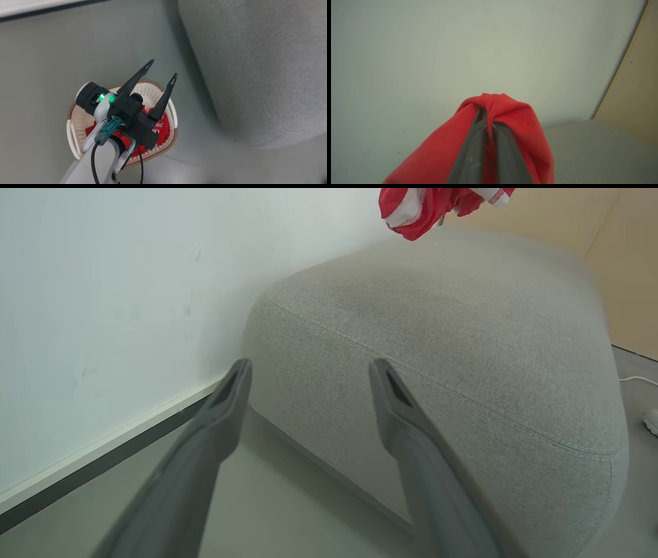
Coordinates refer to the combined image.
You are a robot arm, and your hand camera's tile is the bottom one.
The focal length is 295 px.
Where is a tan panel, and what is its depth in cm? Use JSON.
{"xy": [618, 247], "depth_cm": 108.6}
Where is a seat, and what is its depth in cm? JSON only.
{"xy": [466, 339], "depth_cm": 38.0}
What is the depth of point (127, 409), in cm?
50.6
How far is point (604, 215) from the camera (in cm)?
107.6
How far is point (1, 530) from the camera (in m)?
0.406
